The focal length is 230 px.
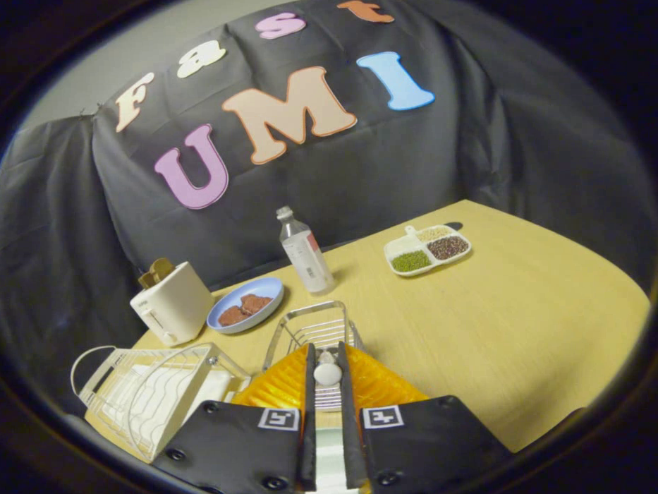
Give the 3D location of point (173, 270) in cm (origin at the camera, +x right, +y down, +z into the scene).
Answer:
(-43.5, 7.1, 53.8)

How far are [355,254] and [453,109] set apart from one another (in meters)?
0.669

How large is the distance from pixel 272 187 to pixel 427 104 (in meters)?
0.628

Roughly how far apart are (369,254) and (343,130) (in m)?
0.464

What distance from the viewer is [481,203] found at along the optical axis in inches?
26.79

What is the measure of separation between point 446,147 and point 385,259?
510 millimetres

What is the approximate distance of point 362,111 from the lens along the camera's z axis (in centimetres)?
61.8

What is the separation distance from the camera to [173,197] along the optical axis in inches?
29.11

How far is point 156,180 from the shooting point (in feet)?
2.332

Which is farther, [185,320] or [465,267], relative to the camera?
[185,320]

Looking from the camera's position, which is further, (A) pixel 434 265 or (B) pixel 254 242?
(B) pixel 254 242

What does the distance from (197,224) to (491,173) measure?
1107 mm

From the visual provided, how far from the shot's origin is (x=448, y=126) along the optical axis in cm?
59.3

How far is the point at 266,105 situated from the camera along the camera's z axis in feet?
2.036

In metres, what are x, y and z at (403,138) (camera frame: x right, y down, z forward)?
(0.237, -0.400, 0.639)

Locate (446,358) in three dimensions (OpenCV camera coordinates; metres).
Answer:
(0.130, 0.138, 0.201)

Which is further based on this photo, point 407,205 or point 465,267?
point 407,205

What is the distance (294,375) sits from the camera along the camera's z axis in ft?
0.327

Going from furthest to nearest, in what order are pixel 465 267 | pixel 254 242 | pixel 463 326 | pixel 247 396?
pixel 254 242
pixel 465 267
pixel 463 326
pixel 247 396

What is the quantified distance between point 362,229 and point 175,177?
2.439ft

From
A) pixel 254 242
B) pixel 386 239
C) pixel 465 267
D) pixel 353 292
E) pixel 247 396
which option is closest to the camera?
pixel 247 396

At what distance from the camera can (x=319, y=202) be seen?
0.737 metres

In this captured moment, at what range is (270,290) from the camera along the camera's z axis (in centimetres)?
51.8
